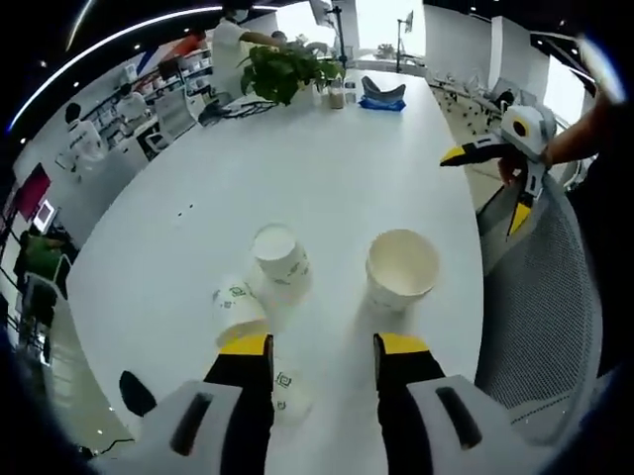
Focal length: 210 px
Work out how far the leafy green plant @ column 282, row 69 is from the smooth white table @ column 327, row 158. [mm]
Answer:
Approximately 378 mm
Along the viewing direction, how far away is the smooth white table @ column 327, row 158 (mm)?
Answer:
Approximately 467 mm
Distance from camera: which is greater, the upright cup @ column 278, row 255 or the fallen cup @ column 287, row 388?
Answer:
The upright cup
